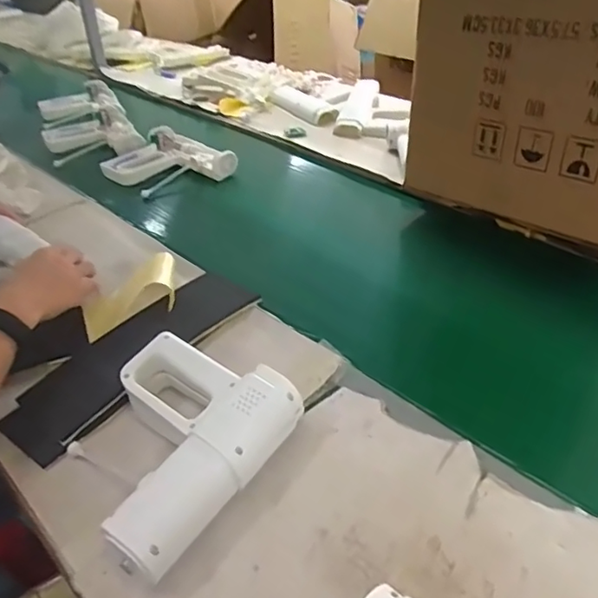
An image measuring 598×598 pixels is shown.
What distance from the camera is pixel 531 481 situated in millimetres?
524

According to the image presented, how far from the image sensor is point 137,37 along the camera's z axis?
2.049m

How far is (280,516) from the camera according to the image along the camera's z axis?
1.701 ft

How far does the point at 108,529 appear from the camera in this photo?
1.525 feet

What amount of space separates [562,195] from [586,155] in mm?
57

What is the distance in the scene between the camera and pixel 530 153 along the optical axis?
0.775 metres

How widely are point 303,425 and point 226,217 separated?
1.050m

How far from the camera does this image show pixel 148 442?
598 mm

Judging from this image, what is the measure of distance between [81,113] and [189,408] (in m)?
1.047

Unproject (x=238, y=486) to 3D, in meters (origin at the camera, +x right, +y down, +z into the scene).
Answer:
(-0.054, 0.168, 0.520)

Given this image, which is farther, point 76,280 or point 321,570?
point 76,280

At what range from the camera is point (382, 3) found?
2050 mm

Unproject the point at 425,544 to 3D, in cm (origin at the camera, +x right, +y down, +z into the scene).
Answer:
(10.6, 20.4, 48.3)

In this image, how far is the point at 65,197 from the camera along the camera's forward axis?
1137 mm

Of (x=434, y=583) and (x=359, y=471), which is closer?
(x=434, y=583)

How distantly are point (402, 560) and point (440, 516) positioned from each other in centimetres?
5.2

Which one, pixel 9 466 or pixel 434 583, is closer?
pixel 434 583

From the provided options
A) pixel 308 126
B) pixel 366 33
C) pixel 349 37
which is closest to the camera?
pixel 308 126

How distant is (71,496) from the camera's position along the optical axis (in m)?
0.544

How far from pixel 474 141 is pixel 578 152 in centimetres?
14.6

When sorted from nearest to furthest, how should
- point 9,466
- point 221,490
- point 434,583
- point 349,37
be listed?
1. point 434,583
2. point 221,490
3. point 9,466
4. point 349,37

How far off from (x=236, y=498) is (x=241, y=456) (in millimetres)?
41

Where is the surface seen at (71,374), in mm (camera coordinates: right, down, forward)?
(-260, 87, 663)
